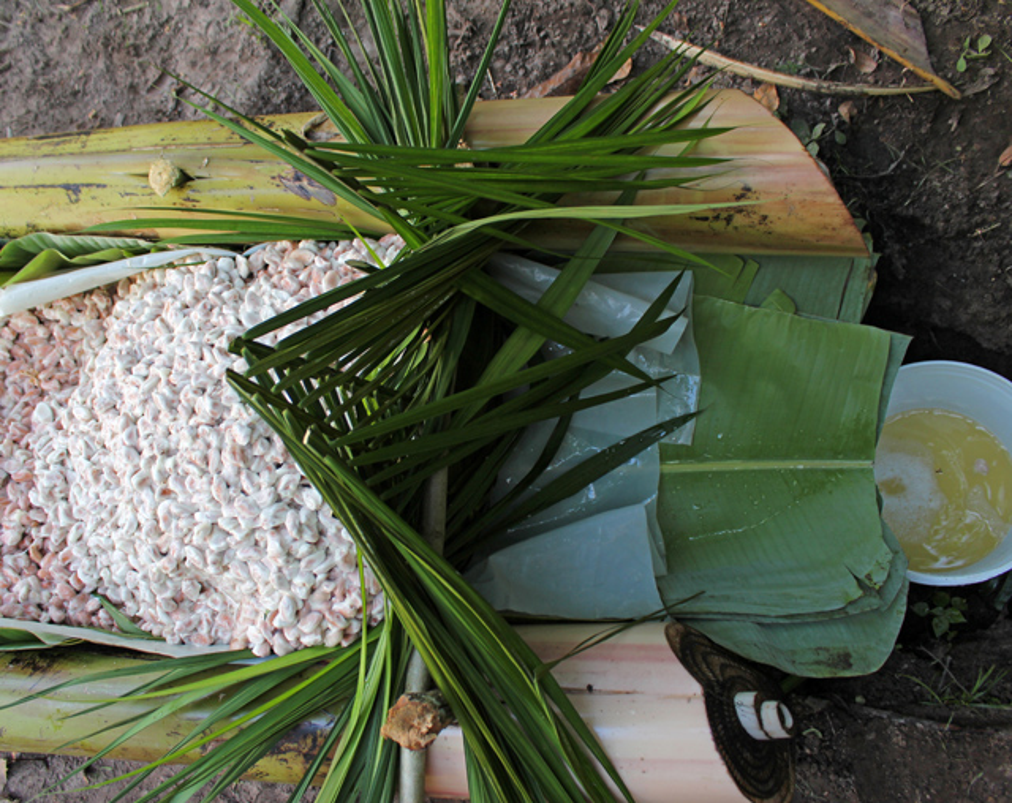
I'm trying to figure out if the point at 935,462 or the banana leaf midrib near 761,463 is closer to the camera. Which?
The banana leaf midrib near 761,463, it seems.
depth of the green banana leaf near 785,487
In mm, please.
Somewhere near 749 mm.
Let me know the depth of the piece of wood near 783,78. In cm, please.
Roughly 88.1 cm from the viewpoint.
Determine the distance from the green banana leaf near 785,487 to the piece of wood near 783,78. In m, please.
Looks like 0.511 m.
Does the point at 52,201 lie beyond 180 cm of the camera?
No.
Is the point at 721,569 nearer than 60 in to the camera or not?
Yes.
